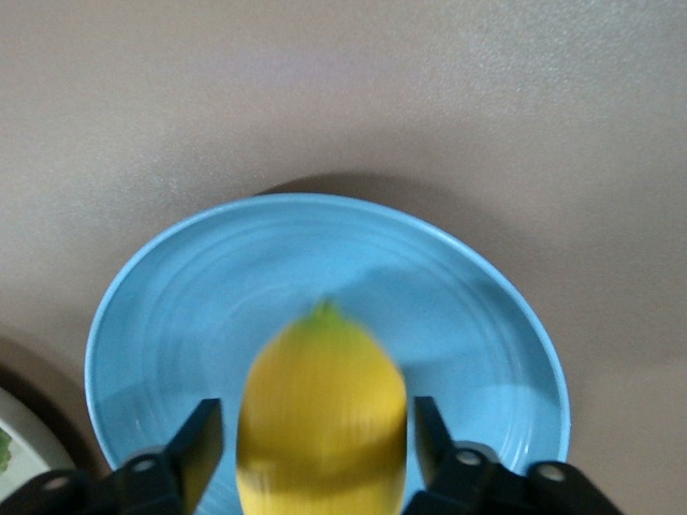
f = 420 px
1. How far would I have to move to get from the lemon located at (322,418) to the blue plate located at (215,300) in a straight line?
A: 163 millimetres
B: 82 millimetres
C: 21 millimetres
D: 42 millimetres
B
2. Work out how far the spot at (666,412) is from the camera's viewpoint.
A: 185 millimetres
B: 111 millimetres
A
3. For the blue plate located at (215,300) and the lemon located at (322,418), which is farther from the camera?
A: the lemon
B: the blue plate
B
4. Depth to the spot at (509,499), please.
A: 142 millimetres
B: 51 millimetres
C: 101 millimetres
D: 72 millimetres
C
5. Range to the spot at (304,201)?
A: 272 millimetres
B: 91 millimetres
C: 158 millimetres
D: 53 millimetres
C
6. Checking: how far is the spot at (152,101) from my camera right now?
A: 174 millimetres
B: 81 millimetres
A
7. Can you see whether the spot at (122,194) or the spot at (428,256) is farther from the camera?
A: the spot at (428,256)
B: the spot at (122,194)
B
